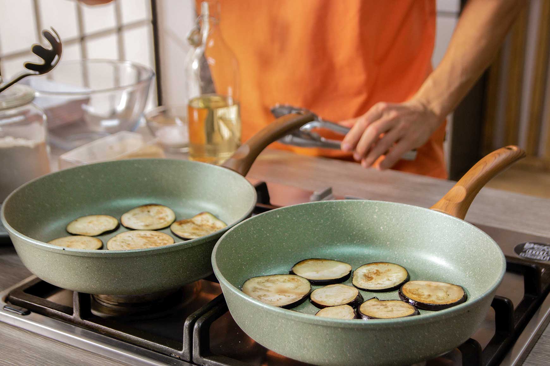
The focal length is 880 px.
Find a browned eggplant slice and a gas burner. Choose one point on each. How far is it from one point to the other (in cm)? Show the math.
Browned eggplant slice: pixel (278, 290), depth: about 94.5 cm
Gas burner: pixel (144, 303), depth: about 98.1 cm
Gap in the image plane: about 15.1 cm
Depth gap = 98.1 - 94.5 = 3.6 cm
Distance = sqrt(gap in the image plane^2 + depth gap^2) = sqrt(15.1^2 + 3.6^2) = 15.5 cm
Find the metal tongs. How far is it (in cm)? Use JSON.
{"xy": [314, 137], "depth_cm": 140.3}
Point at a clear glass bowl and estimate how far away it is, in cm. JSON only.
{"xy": [92, 99], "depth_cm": 144.1}
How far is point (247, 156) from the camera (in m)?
1.137
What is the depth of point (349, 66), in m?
1.582
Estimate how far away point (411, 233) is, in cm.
103.3
